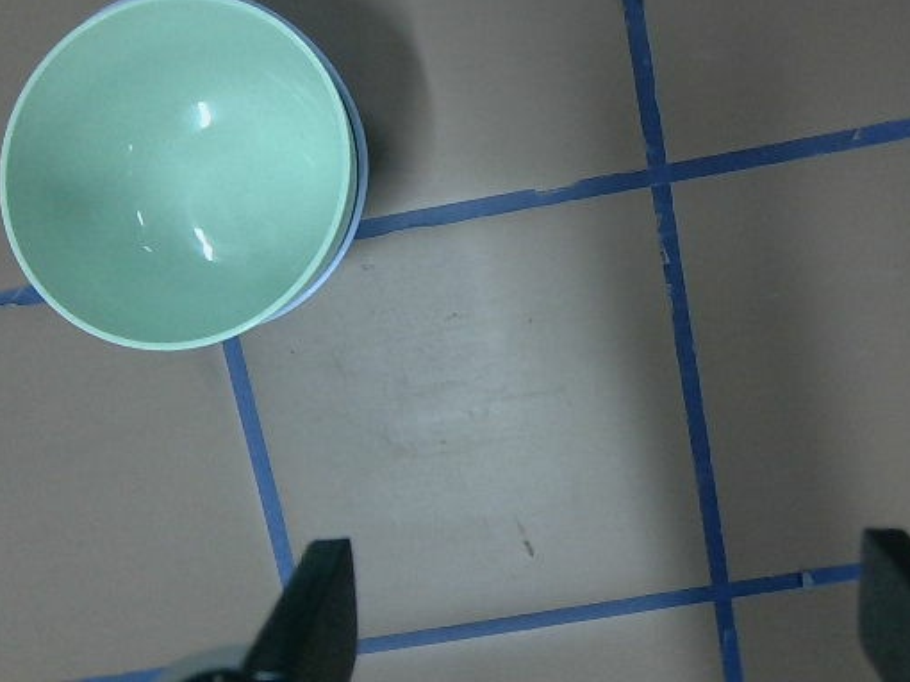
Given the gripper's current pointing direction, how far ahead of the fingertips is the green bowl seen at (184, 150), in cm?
26.5 cm
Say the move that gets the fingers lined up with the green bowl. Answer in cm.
19.1 cm left; 8.1 cm up
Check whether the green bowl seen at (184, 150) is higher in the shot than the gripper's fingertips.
yes
